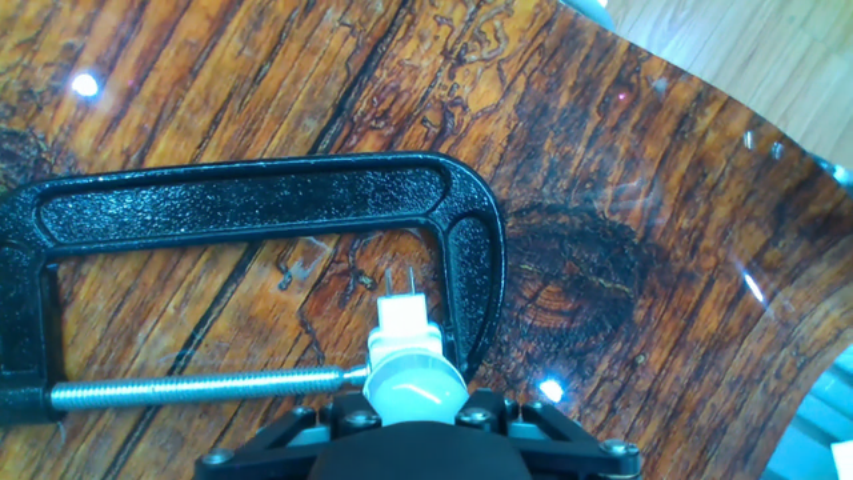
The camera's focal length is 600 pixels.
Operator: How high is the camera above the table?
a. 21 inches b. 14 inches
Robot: b.
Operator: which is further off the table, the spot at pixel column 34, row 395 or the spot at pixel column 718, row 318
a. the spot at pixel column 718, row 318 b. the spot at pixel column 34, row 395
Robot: b.
